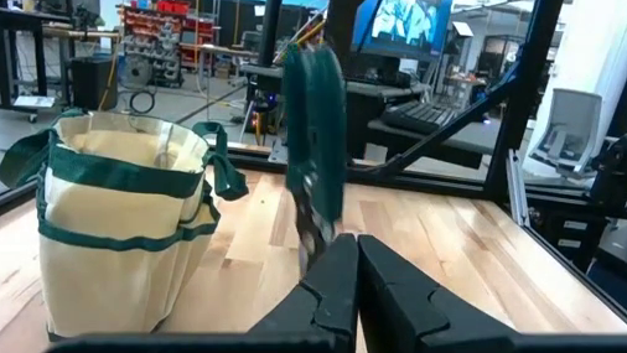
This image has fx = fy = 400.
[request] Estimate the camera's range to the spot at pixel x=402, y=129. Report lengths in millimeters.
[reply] It's 2141mm away.
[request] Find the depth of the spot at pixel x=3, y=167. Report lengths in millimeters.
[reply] Estimated at 329mm.
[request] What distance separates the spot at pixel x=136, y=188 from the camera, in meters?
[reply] It's 0.294m away.
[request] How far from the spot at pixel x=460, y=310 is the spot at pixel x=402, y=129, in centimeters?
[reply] It comes to 214.2cm.
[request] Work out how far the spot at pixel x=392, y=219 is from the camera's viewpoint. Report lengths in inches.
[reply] It's 32.1in away.
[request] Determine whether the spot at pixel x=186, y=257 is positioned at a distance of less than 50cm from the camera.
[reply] yes
